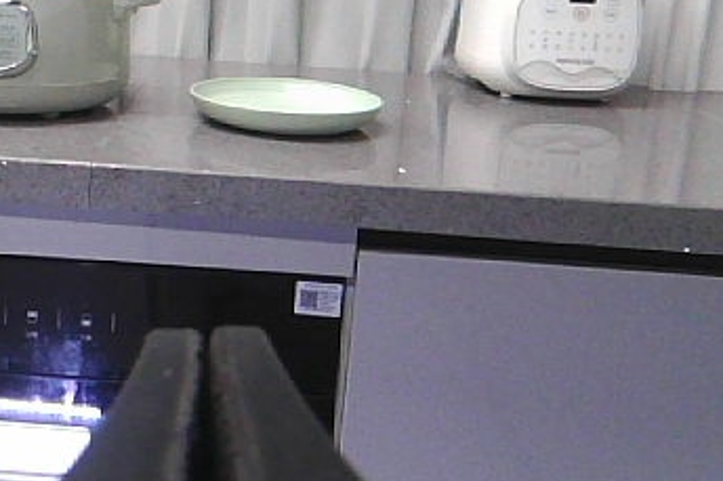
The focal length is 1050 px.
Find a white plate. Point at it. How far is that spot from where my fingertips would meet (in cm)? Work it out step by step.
Where the fingertips would meet: at (211, 409), depth ≈ 12.0 cm
White plate: at (333, 114), depth ≈ 98.3 cm
Forward = object depth − fingertip depth = 98.3 − 12.0 = 86.3 cm
Right of the fingertips ≈ 11.4 cm
Down from the fingertips ≈ -6.0 cm
Distance = √(forward² + right² + down²) = √(86.3² + 11.4² + (-6.0)²) = 87.3 cm
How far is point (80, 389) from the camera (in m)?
0.930
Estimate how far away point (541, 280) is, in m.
0.881
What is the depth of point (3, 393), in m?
0.934
